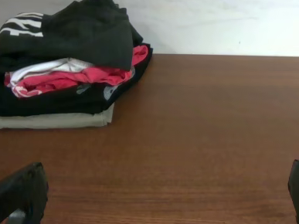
The grey-khaki cloth @ [14, 120] appears at a camera distance of 0.38 m.
I need to move sideways to line up with the grey-khaki cloth @ [14, 120], and the move is 0.24 m to the left.
